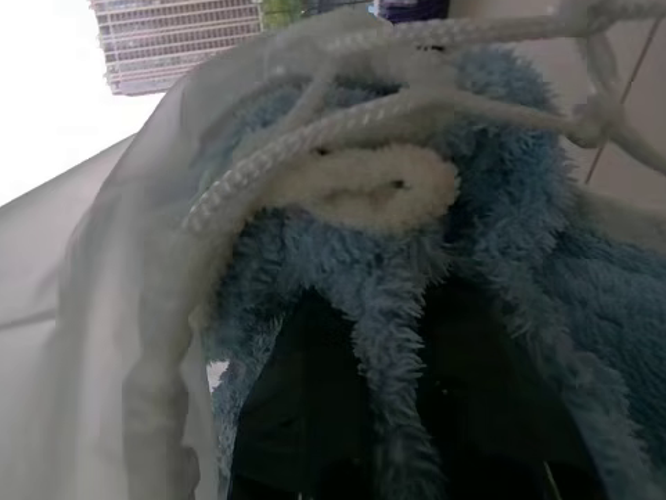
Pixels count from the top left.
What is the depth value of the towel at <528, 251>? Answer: 0.080 metres.
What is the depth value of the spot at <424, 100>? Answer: 0.073 metres.
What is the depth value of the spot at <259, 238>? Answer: 0.076 metres.
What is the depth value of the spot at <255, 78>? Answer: 0.079 metres.
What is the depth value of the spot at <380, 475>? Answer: 0.061 metres.
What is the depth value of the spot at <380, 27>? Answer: 0.077 metres.
